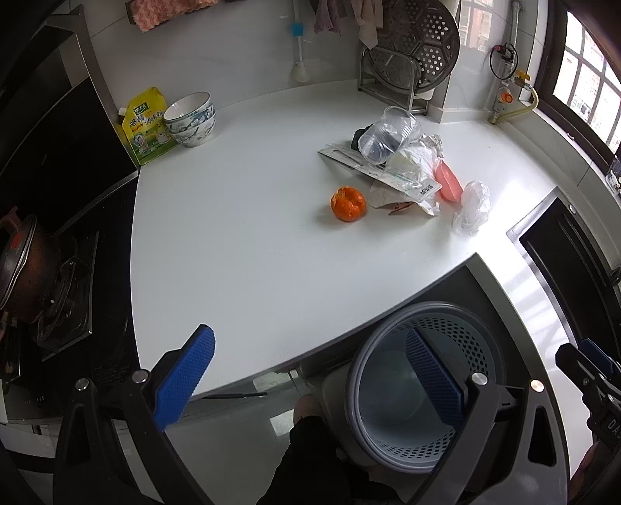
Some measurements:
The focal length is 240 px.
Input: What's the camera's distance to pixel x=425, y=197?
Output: 260mm
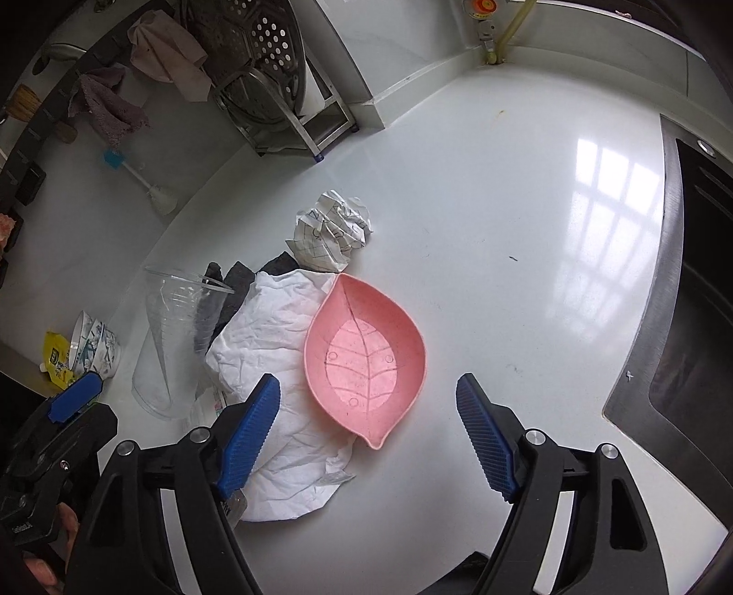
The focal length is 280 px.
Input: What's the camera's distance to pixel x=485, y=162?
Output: 211mm
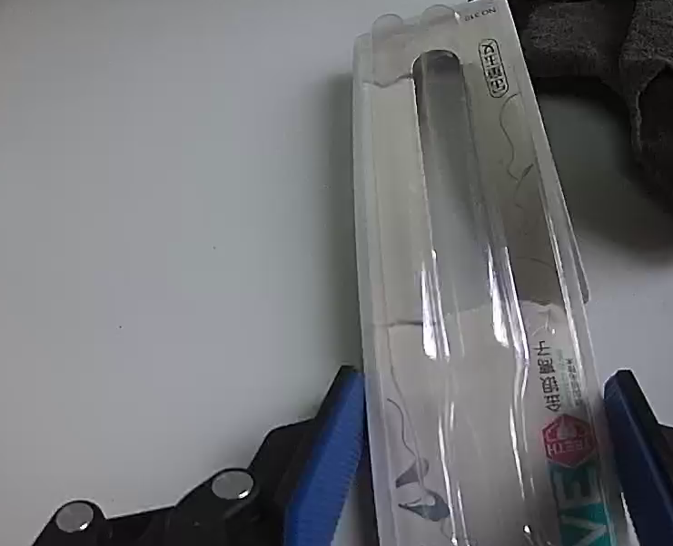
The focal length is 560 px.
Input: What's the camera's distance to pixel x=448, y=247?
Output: 141mm
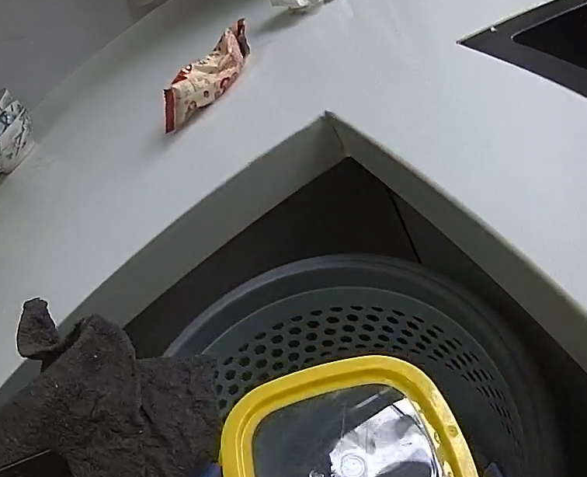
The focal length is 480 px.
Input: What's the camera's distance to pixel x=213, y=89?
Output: 362mm
